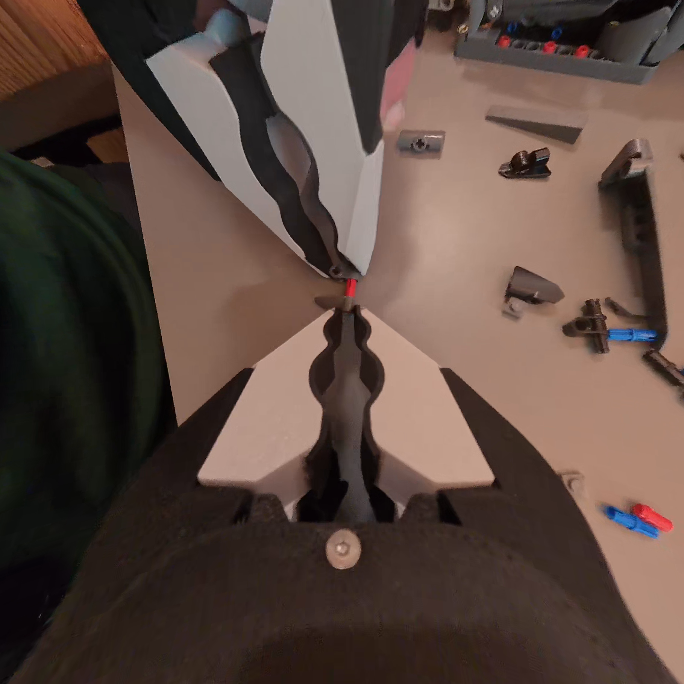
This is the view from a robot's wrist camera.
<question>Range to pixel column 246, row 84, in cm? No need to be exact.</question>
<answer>10</answer>
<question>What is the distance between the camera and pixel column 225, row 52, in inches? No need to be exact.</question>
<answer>4</answer>
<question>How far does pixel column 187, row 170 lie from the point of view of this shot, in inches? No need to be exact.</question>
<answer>8</answer>
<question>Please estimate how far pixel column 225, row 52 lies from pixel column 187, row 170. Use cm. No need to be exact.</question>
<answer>14</answer>
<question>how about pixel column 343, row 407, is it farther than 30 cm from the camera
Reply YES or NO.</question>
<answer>NO.</answer>
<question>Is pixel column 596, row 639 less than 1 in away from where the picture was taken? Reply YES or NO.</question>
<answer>NO.</answer>
